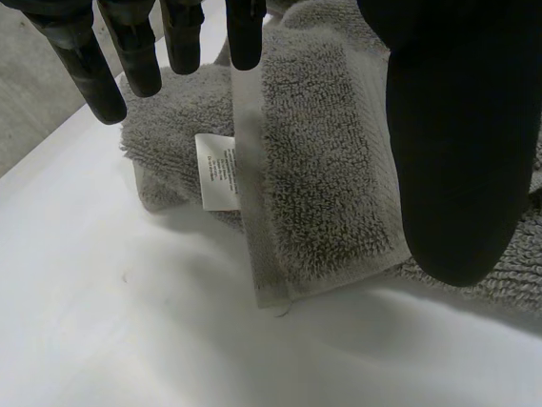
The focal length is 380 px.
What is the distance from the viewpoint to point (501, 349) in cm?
12.2

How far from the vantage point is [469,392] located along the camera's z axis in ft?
0.383

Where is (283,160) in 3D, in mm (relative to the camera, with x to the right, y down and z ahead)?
(6, -21, 188)

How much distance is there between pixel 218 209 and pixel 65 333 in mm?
134

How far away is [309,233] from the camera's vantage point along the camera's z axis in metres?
0.167

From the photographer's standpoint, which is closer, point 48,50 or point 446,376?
point 446,376

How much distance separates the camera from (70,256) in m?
0.290

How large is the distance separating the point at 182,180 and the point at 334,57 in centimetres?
11.6

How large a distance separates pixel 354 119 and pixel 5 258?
0.357 m

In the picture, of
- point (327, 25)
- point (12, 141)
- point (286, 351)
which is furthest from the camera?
point (12, 141)

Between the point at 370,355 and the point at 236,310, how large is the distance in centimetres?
6.7

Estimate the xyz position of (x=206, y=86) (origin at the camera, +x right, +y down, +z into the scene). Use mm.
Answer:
(-41, -74, 236)

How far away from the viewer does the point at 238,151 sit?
20.1cm

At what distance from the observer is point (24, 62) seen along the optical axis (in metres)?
0.612

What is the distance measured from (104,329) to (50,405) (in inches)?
1.73

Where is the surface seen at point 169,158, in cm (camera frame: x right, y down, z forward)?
(-5.6, -2.5, 20.4)

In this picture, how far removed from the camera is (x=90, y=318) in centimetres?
22.4

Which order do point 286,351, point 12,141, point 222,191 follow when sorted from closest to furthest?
point 286,351 → point 222,191 → point 12,141

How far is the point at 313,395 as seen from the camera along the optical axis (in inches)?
5.28

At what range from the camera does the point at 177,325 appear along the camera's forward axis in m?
0.187

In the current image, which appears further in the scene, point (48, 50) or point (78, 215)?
point (48, 50)

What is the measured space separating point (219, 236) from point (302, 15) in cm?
20.2

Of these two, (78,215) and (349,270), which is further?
(78,215)
